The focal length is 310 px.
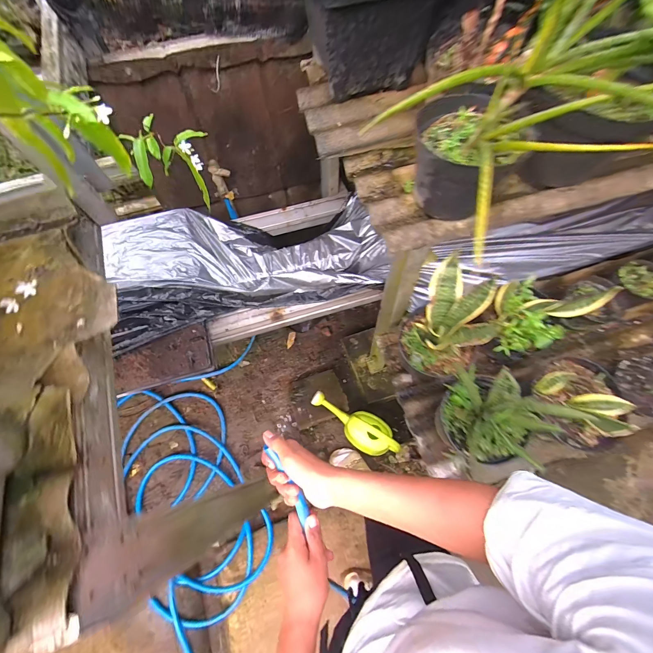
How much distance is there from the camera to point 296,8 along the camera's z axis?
2.208 ft

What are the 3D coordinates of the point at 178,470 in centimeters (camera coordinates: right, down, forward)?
(-63.2, 61.3, 132.0)

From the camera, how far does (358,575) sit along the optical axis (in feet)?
3.66

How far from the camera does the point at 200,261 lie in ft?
2.93

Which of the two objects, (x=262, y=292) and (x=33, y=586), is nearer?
(x=33, y=586)

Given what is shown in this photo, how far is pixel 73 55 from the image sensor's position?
2.019 feet

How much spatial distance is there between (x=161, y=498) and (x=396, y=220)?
55.27 inches

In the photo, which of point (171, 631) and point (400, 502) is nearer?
point (400, 502)

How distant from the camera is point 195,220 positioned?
3.096 ft

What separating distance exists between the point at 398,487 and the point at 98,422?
369 millimetres

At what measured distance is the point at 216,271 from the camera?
2.944 feet

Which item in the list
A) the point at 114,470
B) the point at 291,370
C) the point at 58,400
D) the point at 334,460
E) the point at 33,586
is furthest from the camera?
the point at 291,370

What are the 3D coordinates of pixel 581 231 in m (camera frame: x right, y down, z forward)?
(0.846, -0.316, 1.026)

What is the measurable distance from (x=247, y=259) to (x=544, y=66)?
744 millimetres

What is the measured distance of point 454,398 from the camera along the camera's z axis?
0.65 meters

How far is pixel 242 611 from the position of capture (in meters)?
1.11

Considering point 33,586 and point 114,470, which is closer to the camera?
point 33,586

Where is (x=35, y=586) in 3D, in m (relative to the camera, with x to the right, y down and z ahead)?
(-0.231, 0.205, 0.245)

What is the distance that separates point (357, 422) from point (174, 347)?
764mm

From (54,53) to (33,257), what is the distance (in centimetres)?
49.1

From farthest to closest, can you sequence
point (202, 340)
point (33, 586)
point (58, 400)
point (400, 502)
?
point (202, 340), point (400, 502), point (58, 400), point (33, 586)

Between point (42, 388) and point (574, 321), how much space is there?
3.467 feet

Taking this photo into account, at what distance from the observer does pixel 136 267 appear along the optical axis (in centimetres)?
88.6
